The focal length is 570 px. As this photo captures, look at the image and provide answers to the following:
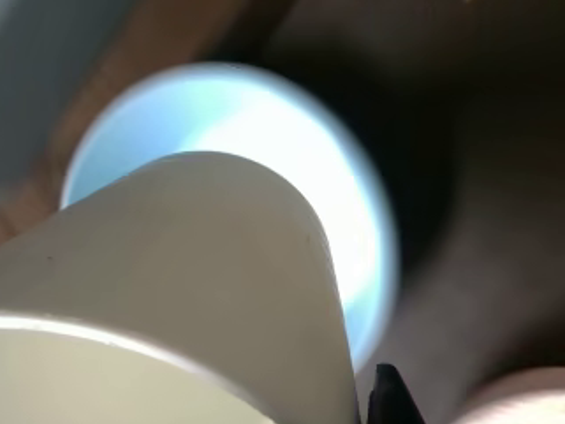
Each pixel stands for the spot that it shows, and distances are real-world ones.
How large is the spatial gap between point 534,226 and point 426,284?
0.046 m

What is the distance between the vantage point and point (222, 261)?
88 millimetres

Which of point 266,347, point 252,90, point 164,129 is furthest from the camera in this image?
point 164,129

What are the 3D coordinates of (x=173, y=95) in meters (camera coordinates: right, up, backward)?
(-0.036, 0.039, -0.196)

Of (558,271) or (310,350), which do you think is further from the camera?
(558,271)

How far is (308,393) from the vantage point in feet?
0.239

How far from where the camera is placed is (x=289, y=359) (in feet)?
0.250

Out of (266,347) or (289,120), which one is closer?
(266,347)

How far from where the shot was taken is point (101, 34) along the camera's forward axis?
0.803 ft

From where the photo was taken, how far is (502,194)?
0.672 feet

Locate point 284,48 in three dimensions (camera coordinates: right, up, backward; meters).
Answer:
(0.001, 0.064, -0.223)

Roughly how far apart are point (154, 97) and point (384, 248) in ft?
0.301

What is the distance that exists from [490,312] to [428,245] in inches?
1.38

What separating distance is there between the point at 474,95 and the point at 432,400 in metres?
0.122

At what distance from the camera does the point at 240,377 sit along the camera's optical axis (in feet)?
0.220

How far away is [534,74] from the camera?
0.195 meters

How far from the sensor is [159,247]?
3.37 inches

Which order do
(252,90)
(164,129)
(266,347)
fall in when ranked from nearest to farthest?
(266,347) → (252,90) → (164,129)

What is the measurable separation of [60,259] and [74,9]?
0.175 metres

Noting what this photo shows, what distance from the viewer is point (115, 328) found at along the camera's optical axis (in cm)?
6.5

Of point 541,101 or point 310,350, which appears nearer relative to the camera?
point 310,350

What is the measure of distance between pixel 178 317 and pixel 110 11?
7.88 inches

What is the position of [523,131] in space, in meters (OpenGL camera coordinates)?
(0.088, 0.030, -0.199)
